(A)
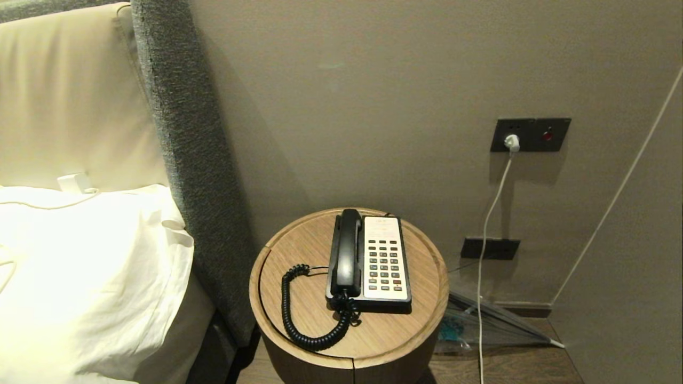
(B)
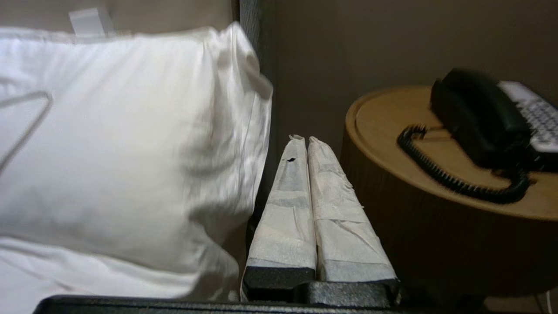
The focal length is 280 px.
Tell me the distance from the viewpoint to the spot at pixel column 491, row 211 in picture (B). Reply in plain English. From where the picture was taken, the spot at pixel column 491, row 211 in picture (B) is about 316 mm away.
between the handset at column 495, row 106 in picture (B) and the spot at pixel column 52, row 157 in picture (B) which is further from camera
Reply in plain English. Measured from the camera, the farther of the handset at column 495, row 106 in picture (B) and the spot at pixel column 52, row 157 in picture (B) is the handset at column 495, row 106 in picture (B).
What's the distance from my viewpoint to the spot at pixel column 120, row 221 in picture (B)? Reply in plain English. The spot at pixel column 120, row 221 in picture (B) lies at roughly 254 mm from the camera.
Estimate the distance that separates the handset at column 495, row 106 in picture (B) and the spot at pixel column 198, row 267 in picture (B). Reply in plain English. The spot at pixel column 198, row 267 in picture (B) lies at a distance from the handset at column 495, row 106 in picture (B) of about 435 mm.
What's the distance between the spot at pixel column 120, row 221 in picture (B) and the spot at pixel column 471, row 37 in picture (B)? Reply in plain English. The direct distance between the spot at pixel column 120, row 221 in picture (B) and the spot at pixel column 471, row 37 in picture (B) works out to 793 mm.
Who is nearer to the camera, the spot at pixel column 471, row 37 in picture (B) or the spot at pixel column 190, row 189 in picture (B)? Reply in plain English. Of the spot at pixel column 471, row 37 in picture (B) and the spot at pixel column 190, row 189 in picture (B), the shallower in depth is the spot at pixel column 190, row 189 in picture (B).
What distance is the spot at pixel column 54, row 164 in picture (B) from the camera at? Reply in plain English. The depth of the spot at pixel column 54, row 164 in picture (B) is 277 mm.
